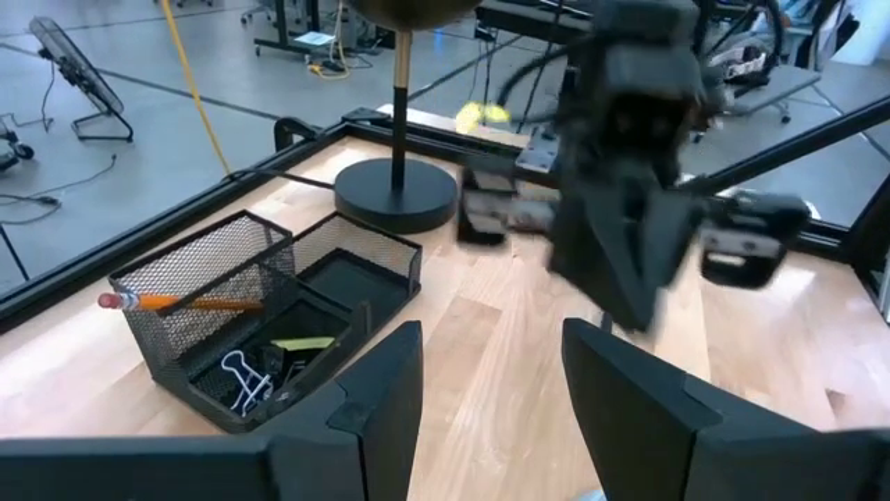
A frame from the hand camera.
Quick one: is the orange pencil at x=116, y=301 leftward of the tool tip?
1: No
2: Yes
2: Yes
The organizer at x=326, y=280 right of the gripper?
1: No
2: Yes
1: No
How much does the wrist need to advance for the fingertips to be even with the organizer at x=326, y=280?
1: 205 mm
2: 306 mm
3: 137 mm
2: 306 mm
Estimate the distance from the camera to the orange pencil at x=116, y=301.
1: 106 mm
2: 473 mm
3: 50 mm
4: 224 mm
4: 224 mm
